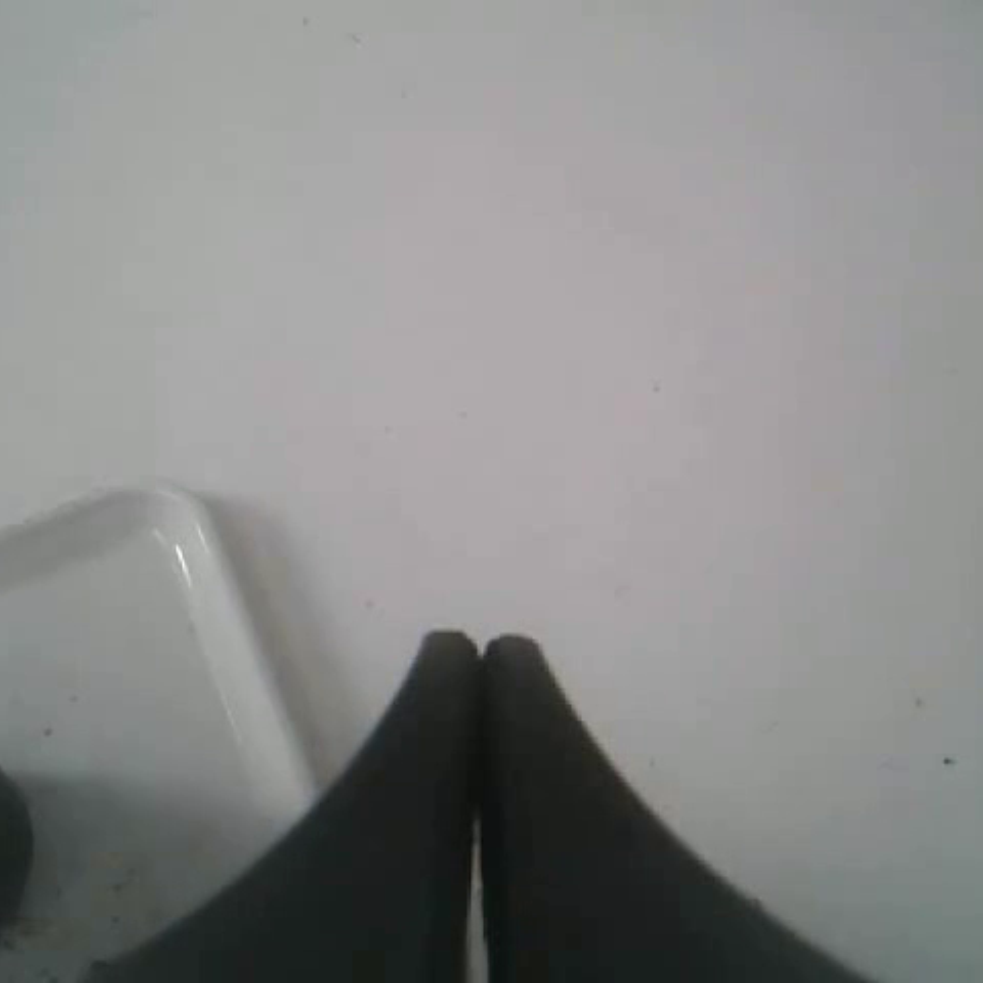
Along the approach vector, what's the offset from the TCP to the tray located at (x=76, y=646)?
I'd say 0.194 meters.

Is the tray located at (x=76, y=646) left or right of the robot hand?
Should be left.

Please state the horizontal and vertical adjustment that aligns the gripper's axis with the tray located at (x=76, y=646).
It's 0.131 meters left and 0.107 meters down.

